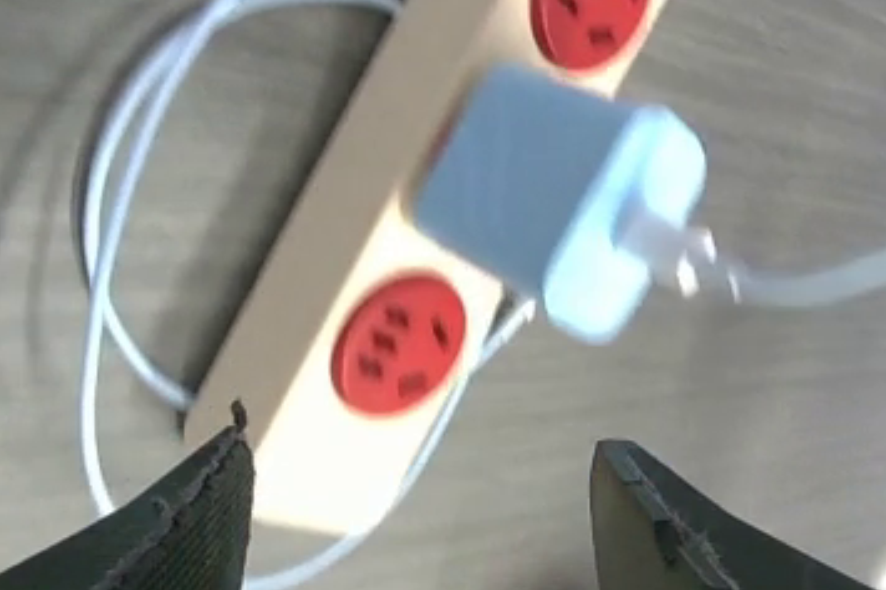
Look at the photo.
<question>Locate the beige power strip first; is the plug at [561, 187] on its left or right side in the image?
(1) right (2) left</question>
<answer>1</answer>
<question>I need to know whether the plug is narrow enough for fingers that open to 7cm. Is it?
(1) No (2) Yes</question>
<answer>2</answer>
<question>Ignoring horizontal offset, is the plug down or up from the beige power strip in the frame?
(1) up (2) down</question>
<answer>1</answer>
